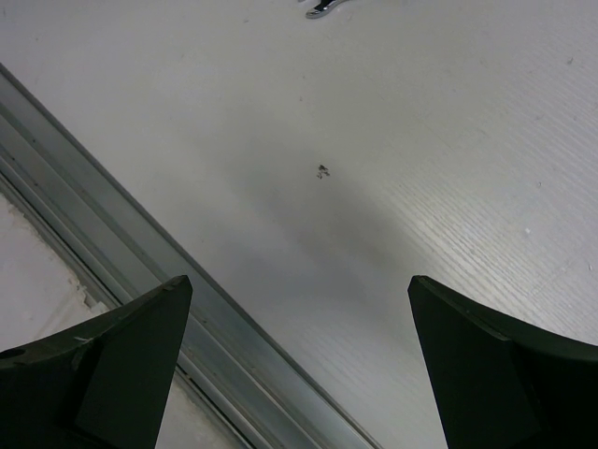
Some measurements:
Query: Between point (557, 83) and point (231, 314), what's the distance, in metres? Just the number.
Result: 0.274
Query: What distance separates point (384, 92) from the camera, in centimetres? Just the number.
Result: 25.2
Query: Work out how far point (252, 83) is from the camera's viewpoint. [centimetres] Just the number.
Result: 27.4
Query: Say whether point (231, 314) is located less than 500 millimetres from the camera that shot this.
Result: Yep.
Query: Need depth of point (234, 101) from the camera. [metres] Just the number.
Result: 0.277
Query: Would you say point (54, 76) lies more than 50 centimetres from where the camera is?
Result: Nope.
